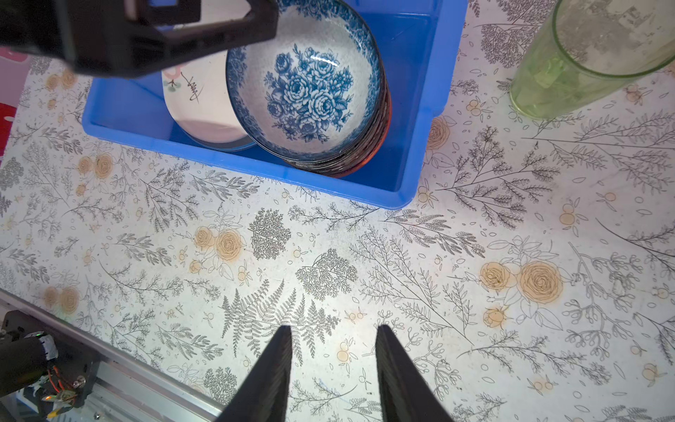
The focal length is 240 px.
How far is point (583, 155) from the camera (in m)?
0.242
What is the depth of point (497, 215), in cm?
25.3
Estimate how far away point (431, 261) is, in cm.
26.3
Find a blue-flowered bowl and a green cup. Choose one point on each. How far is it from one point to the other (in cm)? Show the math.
Blue-flowered bowl: at (303, 80), depth: about 22.0 cm
Green cup: at (575, 63), depth: about 17.3 cm
Gap across the image: about 20.5 cm
Depth gap = 22.0 - 17.3 = 4.7 cm
Straight-line distance = sqrt(gap across the image^2 + depth gap^2) = sqrt(20.5^2 + 4.7^2) = 21.0 cm
